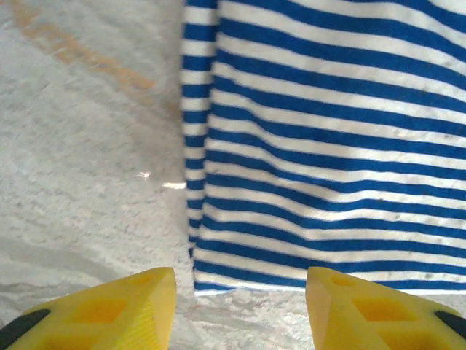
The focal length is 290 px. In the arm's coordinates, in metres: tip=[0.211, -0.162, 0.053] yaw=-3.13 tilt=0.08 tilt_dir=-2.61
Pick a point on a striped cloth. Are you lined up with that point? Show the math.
Striped cloth: pixel (324, 106)
Spot straight below the gripper: (236, 234)
Offset right in the picture ≈ 0.032 m
Offset up in the picture ≈ 0.052 m
Picture right, in the arm's axes = (cos(yaw), sin(yaw)) = (cos(-3.13), sin(-3.13)) = (-1.000, -0.012)
Picture up, in the arm's axes = (-sin(yaw), cos(yaw)) = (0.012, -1.000)
Move = offset right × picture right + offset up × picture up = 0.032 × (-1.000, -0.012) + 0.052 × (0.012, -1.000) = (-0.031, -0.052) m
Target = tip + move = (0.211, -0.162) + (-0.031, -0.052) = (0.180, -0.214) m
Length of the move = √((-0.031)² + (-0.052)²) = 0.061 m
Lined up (within 0.02 m)? 0.061 ≥ 0.02, so no
